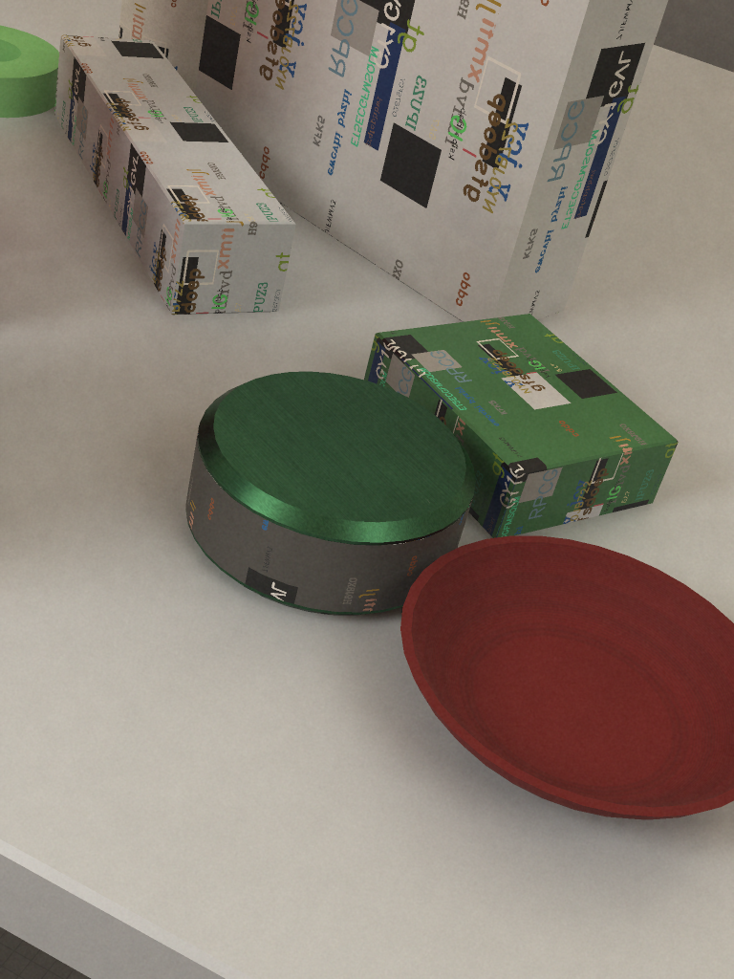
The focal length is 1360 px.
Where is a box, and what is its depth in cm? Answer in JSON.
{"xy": [528, 421], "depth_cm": 45.2}
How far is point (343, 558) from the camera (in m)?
0.38
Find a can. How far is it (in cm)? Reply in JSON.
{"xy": [326, 490], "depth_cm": 38.4}
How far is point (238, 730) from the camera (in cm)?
35.2
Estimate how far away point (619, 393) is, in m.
0.48
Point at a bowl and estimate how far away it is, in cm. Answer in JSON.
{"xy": [578, 674], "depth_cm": 39.2}
